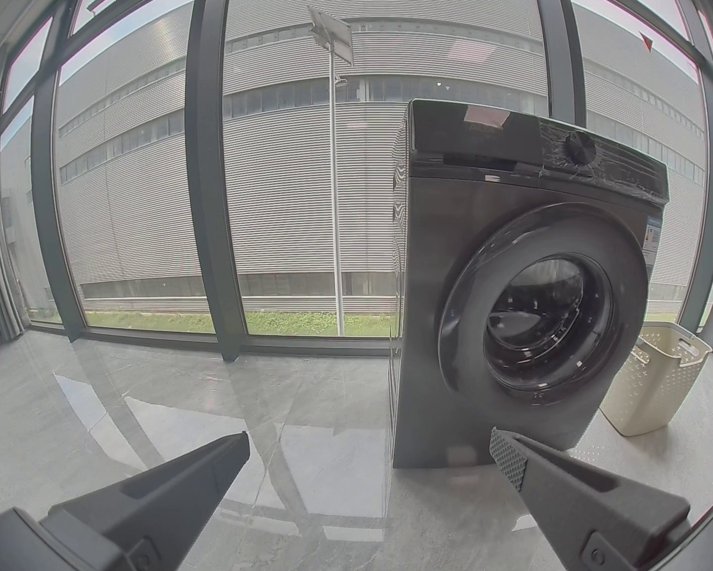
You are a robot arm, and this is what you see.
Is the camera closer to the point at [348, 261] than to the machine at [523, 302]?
no
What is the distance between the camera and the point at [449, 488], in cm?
52.4 centimetres
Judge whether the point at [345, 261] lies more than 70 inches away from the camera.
no
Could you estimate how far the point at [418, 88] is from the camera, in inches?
33.3 inches
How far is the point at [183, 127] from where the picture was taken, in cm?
93.8 centimetres
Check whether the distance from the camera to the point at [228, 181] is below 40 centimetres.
no
